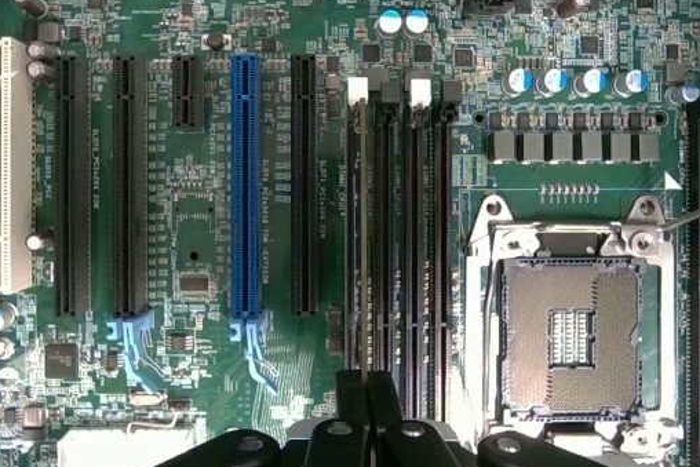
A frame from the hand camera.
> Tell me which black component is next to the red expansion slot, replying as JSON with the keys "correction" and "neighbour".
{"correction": "the brightly coloured expansion slot is blue, not red", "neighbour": "a long black expansion slot"}
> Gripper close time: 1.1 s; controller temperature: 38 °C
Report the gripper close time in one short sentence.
The gripper close time is 1.1 s.
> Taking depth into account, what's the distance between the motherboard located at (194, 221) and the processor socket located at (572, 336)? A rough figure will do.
0.14 m
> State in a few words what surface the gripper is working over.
A green computer circuit board
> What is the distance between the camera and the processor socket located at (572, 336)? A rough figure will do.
0.19 m
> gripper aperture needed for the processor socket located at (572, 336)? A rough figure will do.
0.05 m
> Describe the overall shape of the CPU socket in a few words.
Roughly square, with a rectangular centre
